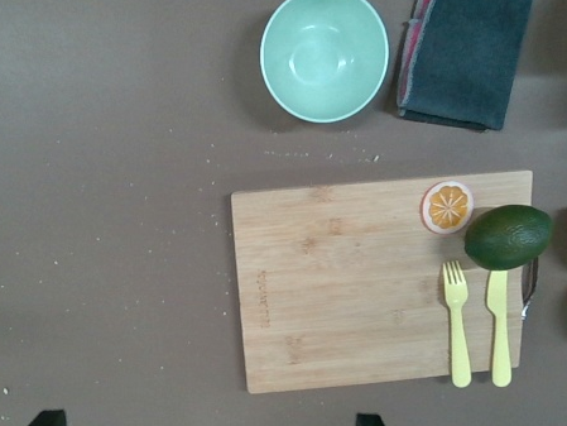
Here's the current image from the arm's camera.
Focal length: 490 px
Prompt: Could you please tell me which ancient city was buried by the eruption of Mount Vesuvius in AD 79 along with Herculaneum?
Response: Pompeii

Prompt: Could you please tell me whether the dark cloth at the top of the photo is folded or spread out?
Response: The dark cloth is folded.

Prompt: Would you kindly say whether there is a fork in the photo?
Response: Yes, there is.

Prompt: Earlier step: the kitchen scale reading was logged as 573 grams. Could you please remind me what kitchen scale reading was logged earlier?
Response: The logged kitchen scale reading was 573 grams.

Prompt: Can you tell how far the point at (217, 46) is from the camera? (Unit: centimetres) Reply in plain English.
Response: Roughly 50.3 cm.

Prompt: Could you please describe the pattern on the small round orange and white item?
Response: It has a citrus-slice pattern with segments spreading out from the centre.

